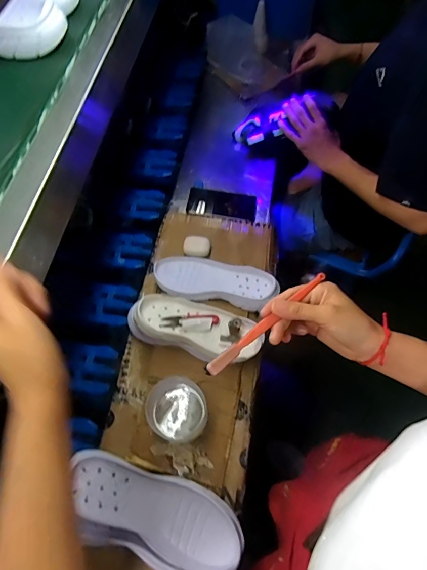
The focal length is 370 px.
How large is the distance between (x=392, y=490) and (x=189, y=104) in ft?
3.532

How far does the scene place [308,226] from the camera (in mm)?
989

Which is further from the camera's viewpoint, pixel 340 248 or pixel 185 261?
pixel 340 248

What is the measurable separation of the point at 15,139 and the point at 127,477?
0.478m

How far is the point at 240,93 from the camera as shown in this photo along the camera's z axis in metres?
1.071

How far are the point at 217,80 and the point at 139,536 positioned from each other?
1.140 m

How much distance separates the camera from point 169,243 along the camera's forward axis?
807 mm

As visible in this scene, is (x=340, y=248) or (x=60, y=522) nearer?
(x=60, y=522)

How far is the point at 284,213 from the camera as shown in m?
1.004

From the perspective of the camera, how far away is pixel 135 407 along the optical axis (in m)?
0.662

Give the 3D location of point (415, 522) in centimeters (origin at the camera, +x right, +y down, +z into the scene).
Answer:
(12.6, 14.8, 23.3)

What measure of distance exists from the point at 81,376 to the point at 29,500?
48.8cm

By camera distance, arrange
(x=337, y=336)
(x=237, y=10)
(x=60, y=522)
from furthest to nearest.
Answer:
1. (x=237, y=10)
2. (x=337, y=336)
3. (x=60, y=522)

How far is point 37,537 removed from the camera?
0.251 m

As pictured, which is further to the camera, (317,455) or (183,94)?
(183,94)

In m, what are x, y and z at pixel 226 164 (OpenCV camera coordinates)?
(0.037, -0.329, 1.018)

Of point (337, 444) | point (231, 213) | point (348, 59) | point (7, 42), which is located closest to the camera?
point (7, 42)

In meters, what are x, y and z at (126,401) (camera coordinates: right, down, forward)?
(-0.155, 0.208, 0.668)

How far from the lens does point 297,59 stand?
1024mm

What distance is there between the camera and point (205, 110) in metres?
1.085

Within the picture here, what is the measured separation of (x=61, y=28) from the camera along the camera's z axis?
1.760ft

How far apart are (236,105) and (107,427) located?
90.0 centimetres

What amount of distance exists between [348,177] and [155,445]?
2.175 feet
